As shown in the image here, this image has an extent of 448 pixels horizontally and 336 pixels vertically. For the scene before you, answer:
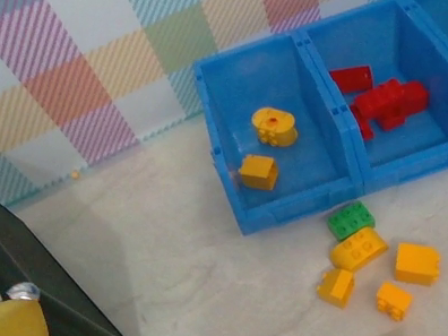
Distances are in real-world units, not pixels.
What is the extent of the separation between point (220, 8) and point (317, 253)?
0.364 metres

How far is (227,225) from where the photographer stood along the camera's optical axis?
584 millimetres

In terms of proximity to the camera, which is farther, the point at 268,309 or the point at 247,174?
the point at 247,174

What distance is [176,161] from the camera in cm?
68.1

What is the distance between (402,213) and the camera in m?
0.522

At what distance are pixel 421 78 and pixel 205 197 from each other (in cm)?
33.8

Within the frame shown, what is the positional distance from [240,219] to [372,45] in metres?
0.335

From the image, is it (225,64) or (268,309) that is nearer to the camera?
(268,309)

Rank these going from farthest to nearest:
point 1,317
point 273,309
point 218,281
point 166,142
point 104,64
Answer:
point 166,142 → point 104,64 → point 218,281 → point 273,309 → point 1,317

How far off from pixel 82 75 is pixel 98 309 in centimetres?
31.1

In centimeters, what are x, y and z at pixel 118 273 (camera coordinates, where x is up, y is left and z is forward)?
(-13.5, 13.5, 58.8)

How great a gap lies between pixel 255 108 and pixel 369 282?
30.6cm

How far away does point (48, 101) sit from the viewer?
0.638 meters

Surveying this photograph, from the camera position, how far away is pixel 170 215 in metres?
0.619

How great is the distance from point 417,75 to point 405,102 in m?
0.047

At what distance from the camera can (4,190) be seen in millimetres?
715

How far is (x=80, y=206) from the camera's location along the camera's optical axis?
2.213ft

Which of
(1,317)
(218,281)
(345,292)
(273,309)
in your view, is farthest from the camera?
(218,281)

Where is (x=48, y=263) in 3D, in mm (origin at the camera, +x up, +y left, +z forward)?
(-108, 200, 528)

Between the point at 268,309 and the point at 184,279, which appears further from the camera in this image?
the point at 184,279

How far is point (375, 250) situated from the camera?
0.487 metres

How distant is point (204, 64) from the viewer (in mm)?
608

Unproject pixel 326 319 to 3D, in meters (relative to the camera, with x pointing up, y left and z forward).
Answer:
(-0.164, -0.111, 0.477)
